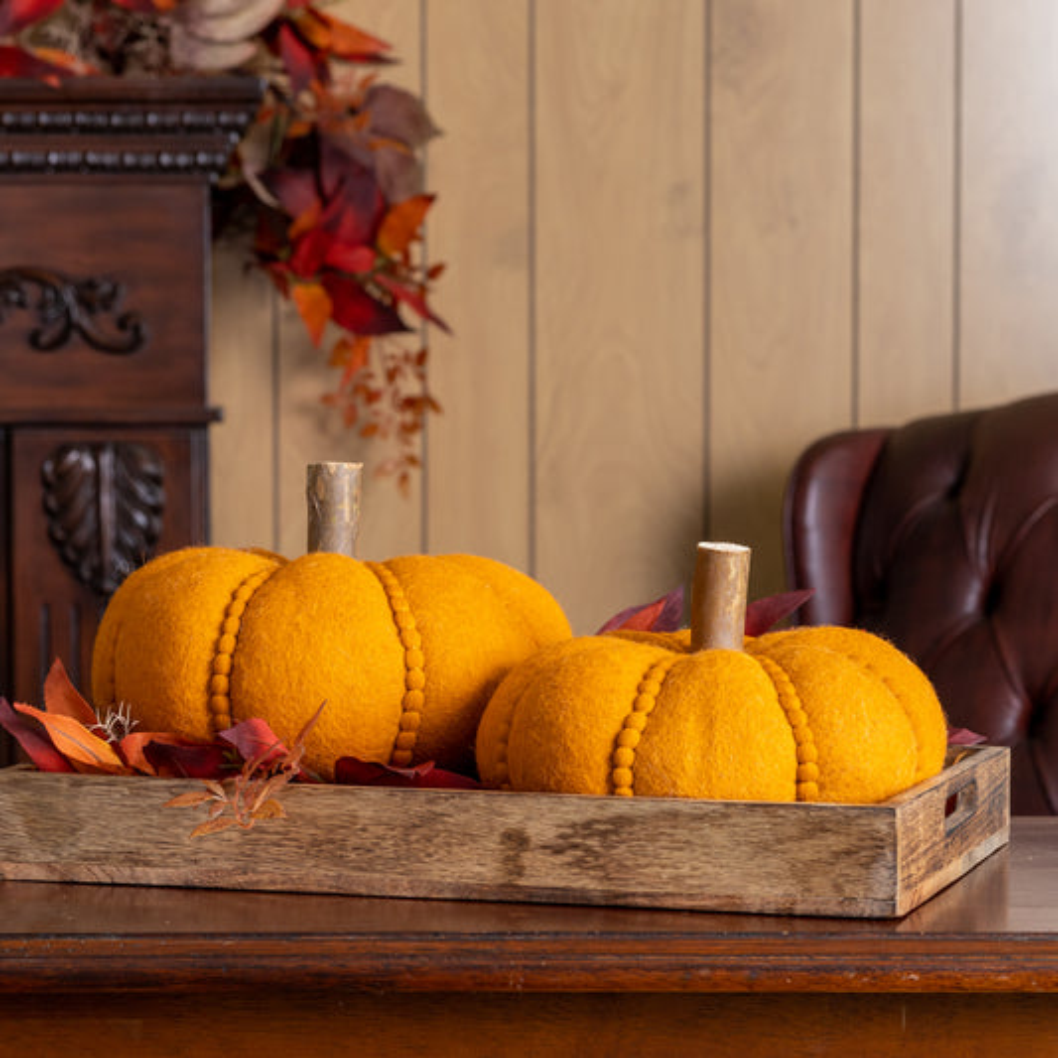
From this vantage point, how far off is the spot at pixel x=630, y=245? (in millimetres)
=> I'd estimate 2472 mm.
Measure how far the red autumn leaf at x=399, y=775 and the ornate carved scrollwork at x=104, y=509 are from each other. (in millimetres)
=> About 1033 mm.
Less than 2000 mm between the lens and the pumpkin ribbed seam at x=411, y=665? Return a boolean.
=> True
